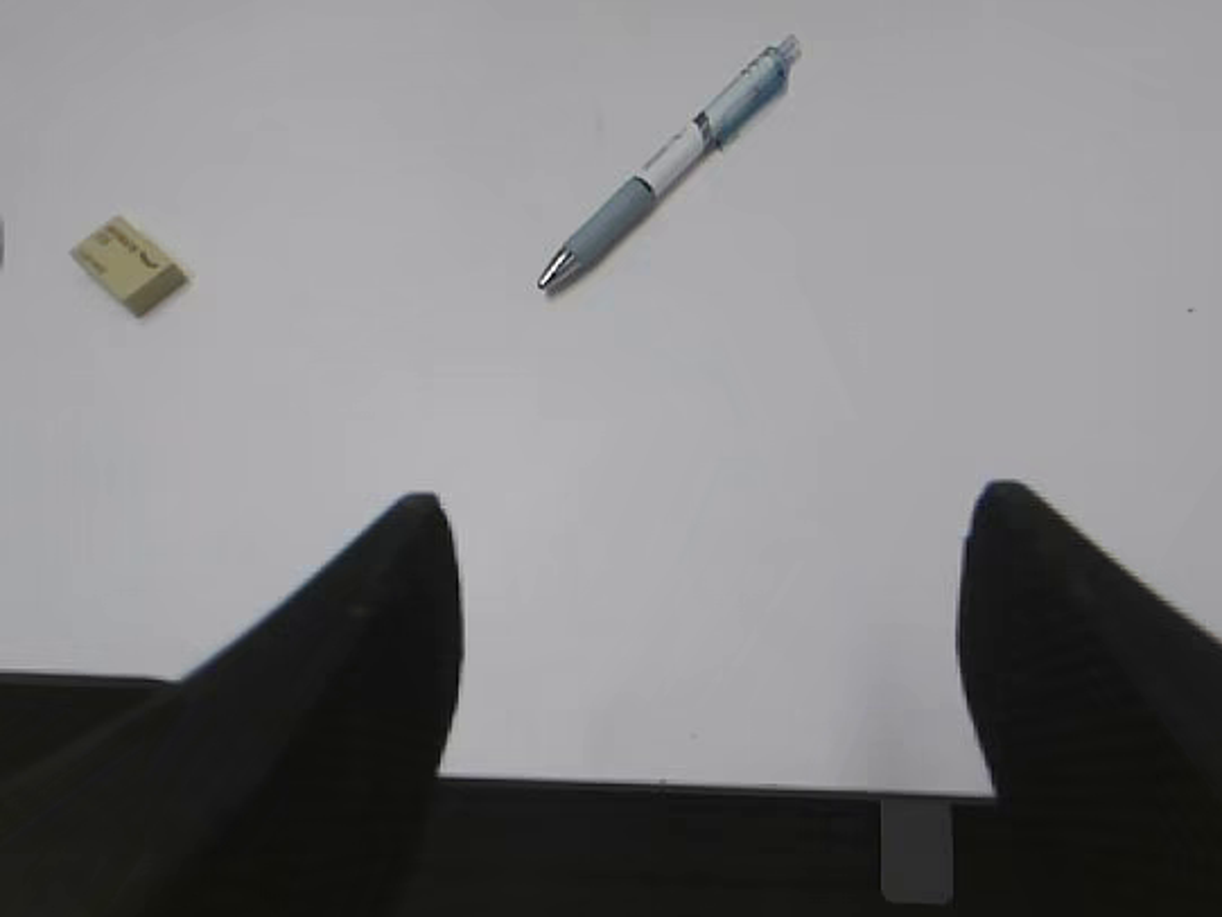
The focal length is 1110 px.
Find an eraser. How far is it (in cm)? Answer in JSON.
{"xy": [118, 254], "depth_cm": 37.9}
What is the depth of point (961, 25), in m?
0.439
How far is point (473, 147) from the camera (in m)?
0.413
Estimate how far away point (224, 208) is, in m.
0.401
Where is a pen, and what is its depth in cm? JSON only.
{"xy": [760, 84], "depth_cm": 41.6}
